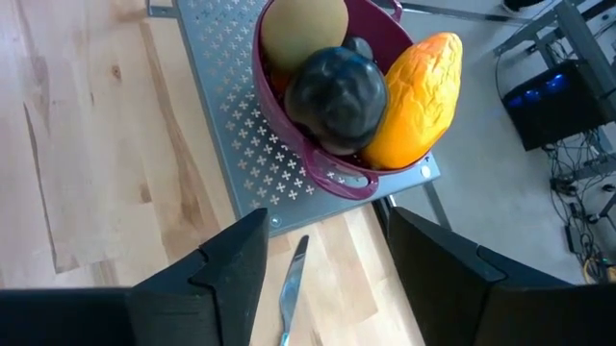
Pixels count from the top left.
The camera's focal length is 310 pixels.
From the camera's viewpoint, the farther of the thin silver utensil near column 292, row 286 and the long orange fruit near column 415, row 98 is the thin silver utensil.
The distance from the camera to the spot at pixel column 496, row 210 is 192.7 cm.
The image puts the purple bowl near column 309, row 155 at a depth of 17.2 cm.
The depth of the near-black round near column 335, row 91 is 15.4 cm.
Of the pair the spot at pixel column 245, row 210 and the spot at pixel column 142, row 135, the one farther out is the spot at pixel column 142, row 135.
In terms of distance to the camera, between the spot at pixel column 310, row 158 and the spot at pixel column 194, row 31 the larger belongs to the spot at pixel column 194, row 31.
